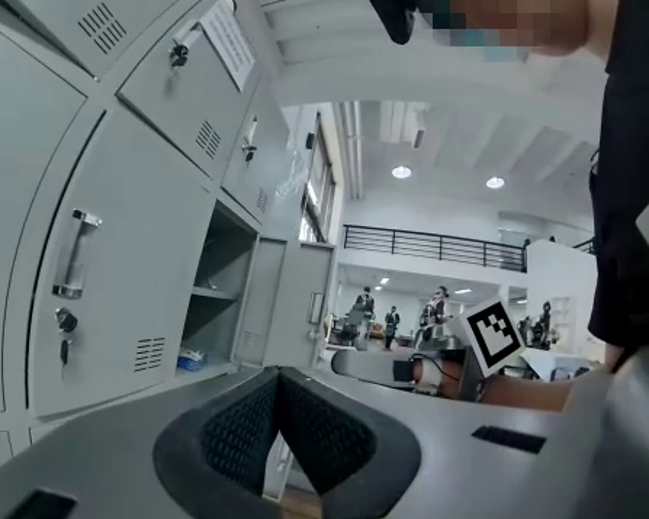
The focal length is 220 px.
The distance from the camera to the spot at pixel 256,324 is 64.0 centimeters.
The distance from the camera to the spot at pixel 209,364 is 52.9 centimeters.
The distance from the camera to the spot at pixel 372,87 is 134.7 centimeters.
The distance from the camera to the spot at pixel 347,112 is 404.4 centimeters.
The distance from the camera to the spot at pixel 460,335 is 19.3 centimeters.
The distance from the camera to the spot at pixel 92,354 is 18.0 centimeters.
